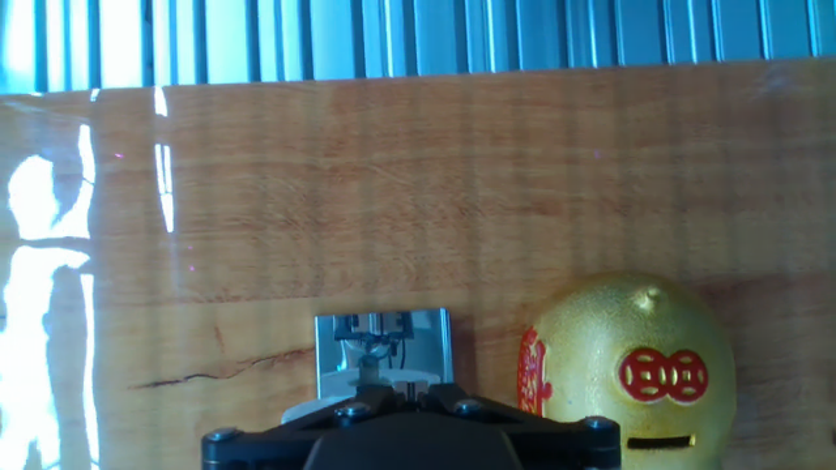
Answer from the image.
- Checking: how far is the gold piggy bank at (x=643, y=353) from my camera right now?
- around 0.328 m
